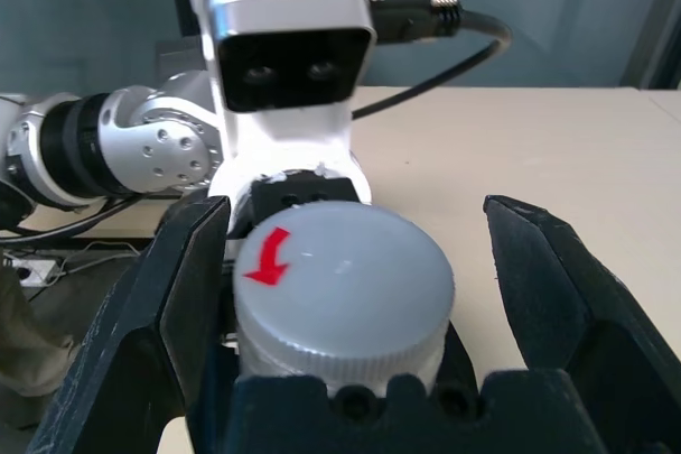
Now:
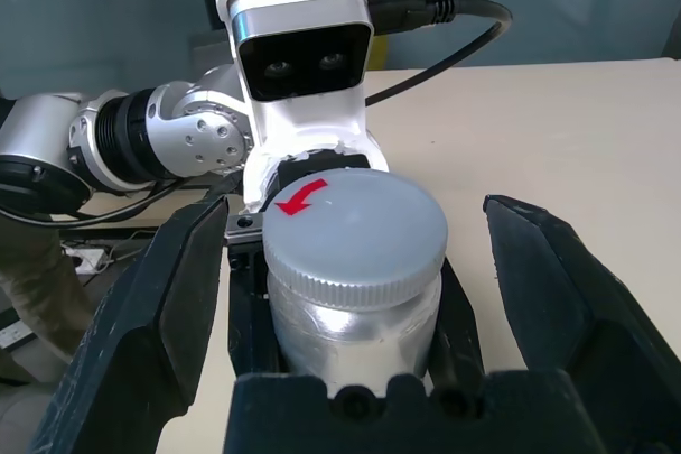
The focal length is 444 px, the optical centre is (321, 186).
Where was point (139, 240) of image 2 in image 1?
[96, 251]
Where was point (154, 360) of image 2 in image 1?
on the gripper
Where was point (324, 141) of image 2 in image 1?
[303, 161]
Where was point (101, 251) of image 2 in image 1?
[52, 263]
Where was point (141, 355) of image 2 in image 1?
on the gripper
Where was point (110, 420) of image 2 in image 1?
on the gripper
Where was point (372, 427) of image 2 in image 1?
on the gripper
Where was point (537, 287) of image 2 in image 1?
on the gripper
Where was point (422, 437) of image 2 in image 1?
on the gripper
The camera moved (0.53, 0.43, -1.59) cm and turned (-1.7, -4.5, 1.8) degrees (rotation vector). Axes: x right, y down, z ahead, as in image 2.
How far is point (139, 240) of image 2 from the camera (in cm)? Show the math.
In image 1: (96, 251)
Lens distortion: small
Corrected for the turn = (96, 251) rotated by (1.7, 4.5, -1.8) degrees = (141, 242)
Disparity in x = 141 − 139 = 2 px, too small to triangulate
Estimated depth ≈ 95.7 cm
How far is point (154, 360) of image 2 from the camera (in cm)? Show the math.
In image 1: it moves with the camera, so can't triangulate
Estimated depth ≈ 7.6 cm
